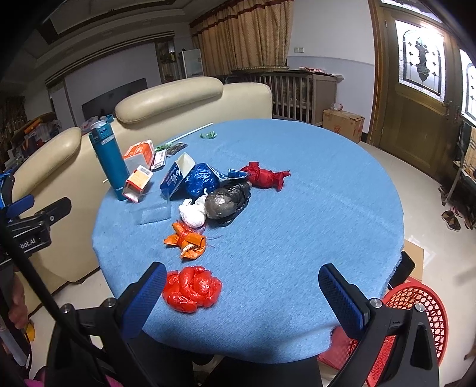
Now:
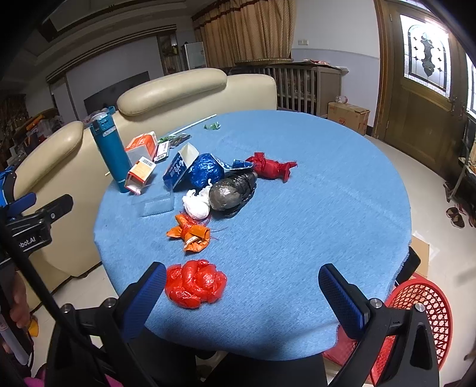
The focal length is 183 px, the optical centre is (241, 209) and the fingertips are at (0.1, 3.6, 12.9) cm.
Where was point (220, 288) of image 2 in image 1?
[215, 294]
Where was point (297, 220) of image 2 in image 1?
[290, 228]
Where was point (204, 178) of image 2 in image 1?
[200, 187]
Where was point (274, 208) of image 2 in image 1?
[267, 217]
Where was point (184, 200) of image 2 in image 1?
[180, 209]
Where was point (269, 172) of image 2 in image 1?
[263, 182]
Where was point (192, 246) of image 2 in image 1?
[188, 254]
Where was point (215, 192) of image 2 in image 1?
[210, 201]
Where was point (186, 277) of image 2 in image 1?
[183, 283]
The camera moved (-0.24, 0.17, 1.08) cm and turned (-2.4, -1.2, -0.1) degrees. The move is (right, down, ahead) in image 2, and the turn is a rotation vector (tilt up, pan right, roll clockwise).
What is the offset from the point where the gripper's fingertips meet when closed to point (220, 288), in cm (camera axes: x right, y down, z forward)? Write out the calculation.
Same point in image 1: (215, 294)
Lens distortion: small
Without the rotation = (215, 294) rotated by (2.4, 1.2, 0.1) degrees = (219, 285)
Disparity in y = 285 - 288 = -3 px, too small to triangulate
Estimated depth ≈ 19.2 cm
Right of the camera ≈ -2.3 cm
Down from the camera ≈ 8.9 cm
Offset = (right, down, depth) - fingertips = (-2.3, 8.9, 19.2) - (0.1, 3.6, 12.9) = (-2.4, 5.3, 6.3) cm
If I closed now, would that point be between the fingertips? no
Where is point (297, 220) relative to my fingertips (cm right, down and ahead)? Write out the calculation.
Same point in image 1: (290, 228)
Lens distortion: small
Without the rotation = (290, 228) rotated by (2.4, 1.2, 0.1) degrees = (294, 220)
Disparity in x = 294 - 297 = -3 px, too small to triangulate
Estimated depth ≈ 29.0 cm
Right of the camera ≈ 9.3 cm
Down from the camera ≈ 1.8 cm
Offset = (right, down, depth) - fingertips = (9.3, 1.8, 29.0) - (0.1, 3.6, 12.9) = (9.2, -1.8, 16.1) cm
If I closed now, would that point be between the fingertips? no
